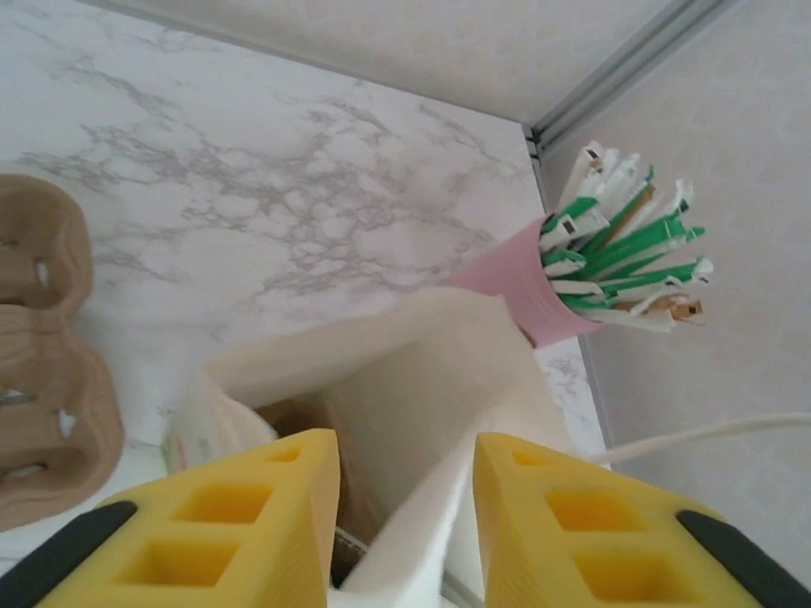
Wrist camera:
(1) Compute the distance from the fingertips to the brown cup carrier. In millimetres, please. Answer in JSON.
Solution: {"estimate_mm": 307}
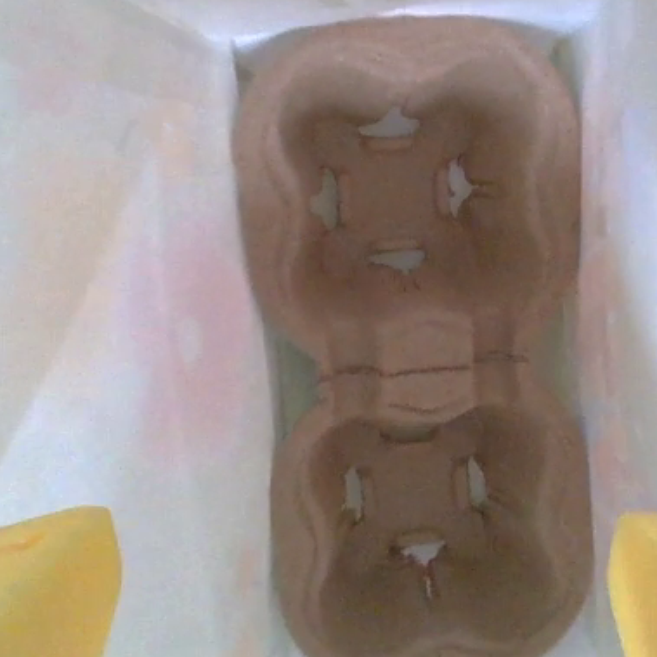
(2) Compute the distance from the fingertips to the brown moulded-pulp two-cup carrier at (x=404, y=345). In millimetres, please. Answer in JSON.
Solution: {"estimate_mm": 128}
